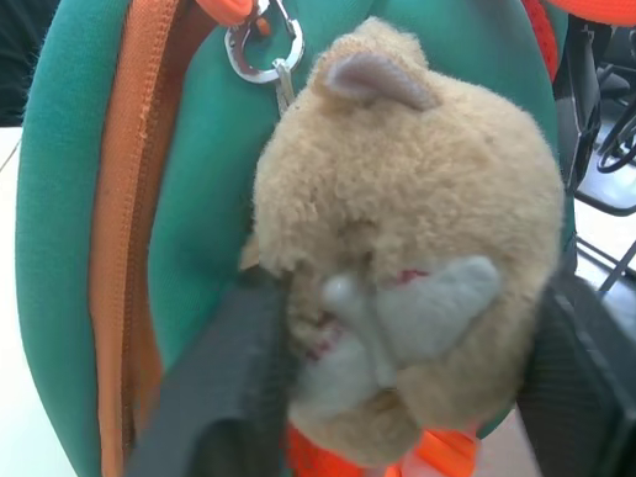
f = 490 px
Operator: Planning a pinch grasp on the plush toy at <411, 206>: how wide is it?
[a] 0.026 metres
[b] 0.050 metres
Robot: b
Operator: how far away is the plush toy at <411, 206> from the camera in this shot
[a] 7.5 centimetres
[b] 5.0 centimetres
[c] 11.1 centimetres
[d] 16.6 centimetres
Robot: a
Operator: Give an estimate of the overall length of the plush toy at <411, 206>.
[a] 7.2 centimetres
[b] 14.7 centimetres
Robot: a
